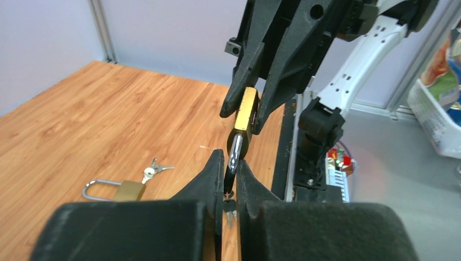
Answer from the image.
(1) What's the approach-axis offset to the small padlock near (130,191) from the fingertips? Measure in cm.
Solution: 11.5 cm
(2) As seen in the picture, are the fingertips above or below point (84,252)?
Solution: above
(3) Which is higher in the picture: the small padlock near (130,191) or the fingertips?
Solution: the fingertips
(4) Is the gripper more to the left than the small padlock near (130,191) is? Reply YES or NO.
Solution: NO
